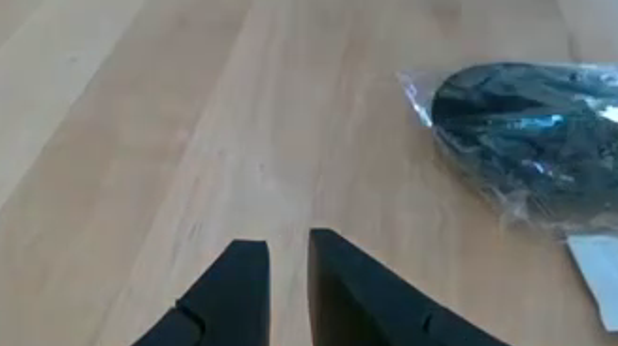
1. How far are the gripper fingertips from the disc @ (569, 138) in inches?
Approximately 5.6 inches.
